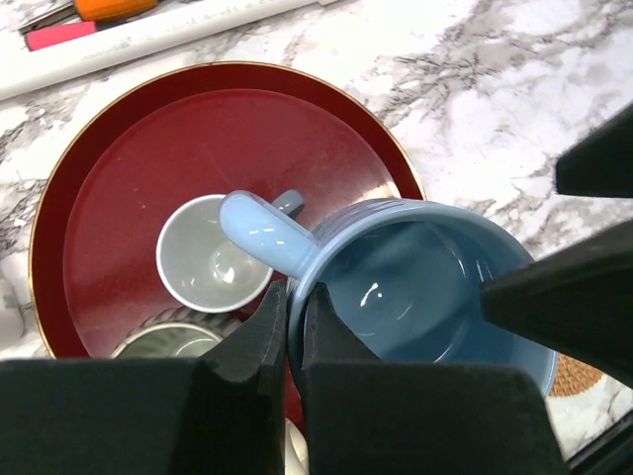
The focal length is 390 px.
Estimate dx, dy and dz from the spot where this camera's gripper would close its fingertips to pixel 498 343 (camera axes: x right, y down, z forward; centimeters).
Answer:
(7.7, 2.1, 0.2)

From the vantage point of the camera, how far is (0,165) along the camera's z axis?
1.031ft

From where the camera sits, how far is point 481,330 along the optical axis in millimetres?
159

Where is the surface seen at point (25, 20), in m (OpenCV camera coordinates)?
(-0.255, -0.192, 0.333)

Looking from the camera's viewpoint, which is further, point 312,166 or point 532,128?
point 532,128

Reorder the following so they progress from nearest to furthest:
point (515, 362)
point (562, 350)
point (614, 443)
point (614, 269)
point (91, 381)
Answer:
point (91, 381)
point (614, 269)
point (562, 350)
point (515, 362)
point (614, 443)

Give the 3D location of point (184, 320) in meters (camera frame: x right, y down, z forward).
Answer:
(-0.082, 0.047, 0.233)

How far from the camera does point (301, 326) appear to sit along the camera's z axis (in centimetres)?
11.6

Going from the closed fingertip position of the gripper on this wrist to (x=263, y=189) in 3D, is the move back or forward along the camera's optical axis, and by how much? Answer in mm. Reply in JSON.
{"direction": "forward", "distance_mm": 174}

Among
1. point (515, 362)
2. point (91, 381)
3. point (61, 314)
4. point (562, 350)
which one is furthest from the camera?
point (61, 314)

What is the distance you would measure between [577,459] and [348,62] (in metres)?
0.386

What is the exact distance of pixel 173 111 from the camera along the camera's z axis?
32.7 centimetres

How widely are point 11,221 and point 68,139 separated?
0.263 feet

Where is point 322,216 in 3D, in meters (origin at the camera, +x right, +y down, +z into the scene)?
(0.003, -0.022, 0.323)

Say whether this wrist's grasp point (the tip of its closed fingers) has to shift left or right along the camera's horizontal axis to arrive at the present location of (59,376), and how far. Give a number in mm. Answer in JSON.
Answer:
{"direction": "left", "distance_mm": 16}

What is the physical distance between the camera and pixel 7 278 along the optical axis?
30.3cm

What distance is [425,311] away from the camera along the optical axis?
17.2cm

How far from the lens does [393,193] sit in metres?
0.330

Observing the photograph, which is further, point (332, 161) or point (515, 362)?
point (332, 161)

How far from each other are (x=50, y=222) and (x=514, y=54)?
425 millimetres

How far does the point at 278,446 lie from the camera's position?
0.261 feet

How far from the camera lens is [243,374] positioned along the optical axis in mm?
65

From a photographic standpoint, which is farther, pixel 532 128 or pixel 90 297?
pixel 532 128

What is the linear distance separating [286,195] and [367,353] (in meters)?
0.188

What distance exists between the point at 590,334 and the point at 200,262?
20.6 cm

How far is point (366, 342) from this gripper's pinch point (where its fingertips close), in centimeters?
4.6

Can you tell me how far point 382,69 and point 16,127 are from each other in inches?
12.46
